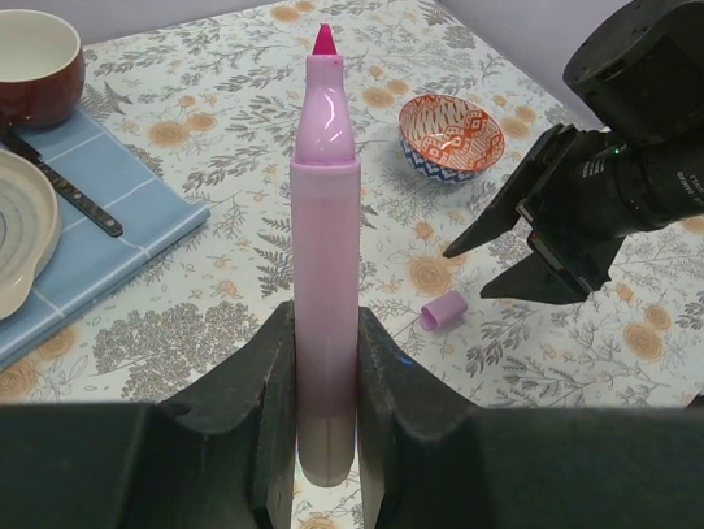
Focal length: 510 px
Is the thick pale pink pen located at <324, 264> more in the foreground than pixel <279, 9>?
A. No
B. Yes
B. Yes

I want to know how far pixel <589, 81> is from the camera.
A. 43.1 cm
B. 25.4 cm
B. 25.4 cm

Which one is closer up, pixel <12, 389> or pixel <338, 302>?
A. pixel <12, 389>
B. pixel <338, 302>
B. pixel <338, 302>

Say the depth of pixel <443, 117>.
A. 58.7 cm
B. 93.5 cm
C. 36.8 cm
A. 58.7 cm

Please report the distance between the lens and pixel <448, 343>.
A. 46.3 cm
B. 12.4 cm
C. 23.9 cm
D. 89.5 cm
A. 46.3 cm

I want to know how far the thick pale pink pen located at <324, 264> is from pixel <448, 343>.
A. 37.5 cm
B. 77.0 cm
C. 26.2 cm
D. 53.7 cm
A. 37.5 cm

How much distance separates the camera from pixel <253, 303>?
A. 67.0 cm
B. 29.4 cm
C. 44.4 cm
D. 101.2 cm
C. 44.4 cm

